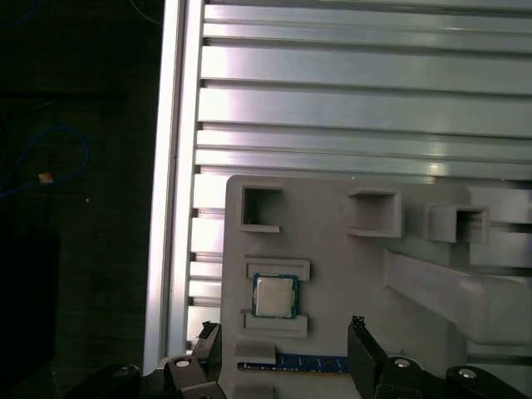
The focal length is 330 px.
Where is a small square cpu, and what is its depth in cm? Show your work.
Pixel: (274, 290)
Opposite edges: (253, 295), (297, 296)
Apparent span = √((297 − 253)² + (296 − 295)²) = 44 px
Real span ≈ 3.7 cm
Distance from the camera = focal length × real span / apparent span = 330 × 3.7 / 44 = 27.8 cm
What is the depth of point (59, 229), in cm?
115.6
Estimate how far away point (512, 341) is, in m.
0.15
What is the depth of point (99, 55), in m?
1.18
